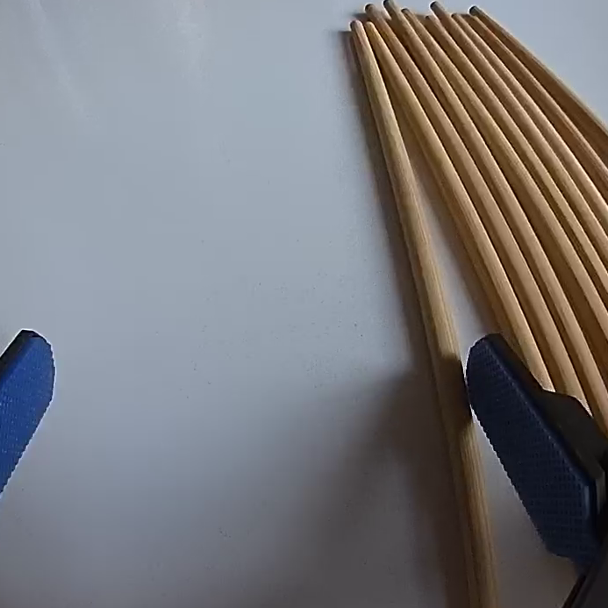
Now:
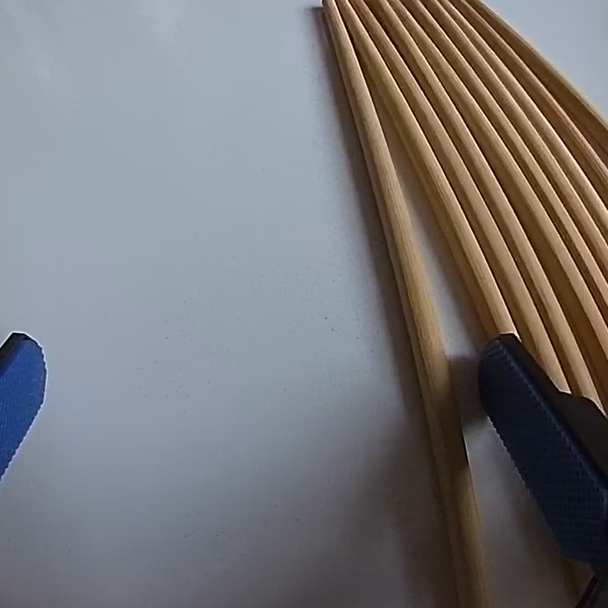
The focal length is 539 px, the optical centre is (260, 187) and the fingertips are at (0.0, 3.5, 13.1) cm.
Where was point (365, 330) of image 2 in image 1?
[386, 339]
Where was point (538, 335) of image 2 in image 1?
[555, 345]
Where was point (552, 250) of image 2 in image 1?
[567, 263]
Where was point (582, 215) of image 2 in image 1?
[596, 230]
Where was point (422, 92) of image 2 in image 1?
[445, 114]
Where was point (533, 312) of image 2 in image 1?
[550, 324]
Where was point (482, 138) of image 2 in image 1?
[502, 158]
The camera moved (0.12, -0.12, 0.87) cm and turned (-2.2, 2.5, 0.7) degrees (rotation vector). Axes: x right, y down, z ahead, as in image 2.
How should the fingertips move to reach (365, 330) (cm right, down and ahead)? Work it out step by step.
Match in image 1: (386, 339)
Lens distortion: too large to triangulate
Depth by eye: about 12.2 cm
Right of the camera: about 2.5 cm
Down from the camera: about 3.4 cm
Offset = (right, down, depth) - fingertips = (2.5, 3.4, 12.2) - (0.0, 3.5, 13.1) = (2.5, -0.1, -0.9) cm
Is that point where the fingertips would close? maybe
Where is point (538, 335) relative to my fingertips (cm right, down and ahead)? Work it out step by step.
Match in image 1: (555, 345)
Lens distortion: too large to triangulate
Depth by eye: about 11.1 cm
Right of the camera: about 6.5 cm
Down from the camera: about 3.5 cm
Offset = (right, down, depth) - fingertips = (6.5, 3.5, 11.1) - (0.0, 3.5, 13.1) = (6.5, 0.0, -2.0) cm
Is that point where the fingertips would close? no
